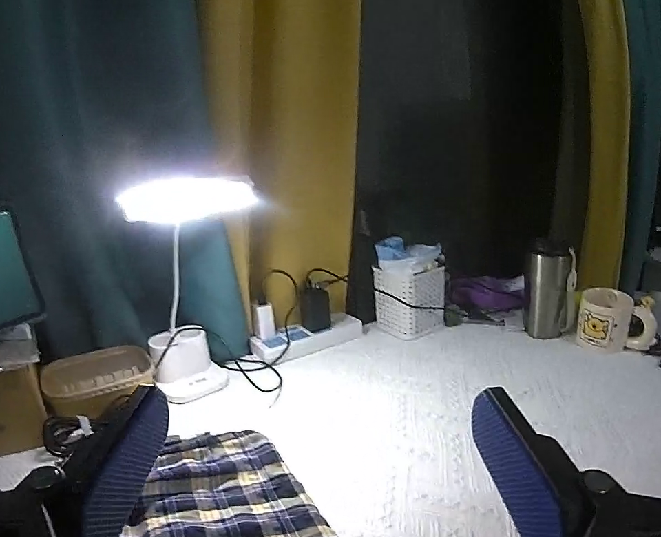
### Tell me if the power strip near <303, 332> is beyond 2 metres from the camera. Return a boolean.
false

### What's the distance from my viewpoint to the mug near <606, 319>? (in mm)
It's 564 millimetres away.

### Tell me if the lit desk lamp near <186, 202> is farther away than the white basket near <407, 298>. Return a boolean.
false

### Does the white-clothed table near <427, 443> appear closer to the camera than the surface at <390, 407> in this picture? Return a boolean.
true

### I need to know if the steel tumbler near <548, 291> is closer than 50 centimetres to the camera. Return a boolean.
false

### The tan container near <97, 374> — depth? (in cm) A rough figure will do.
The depth is 50 centimetres.

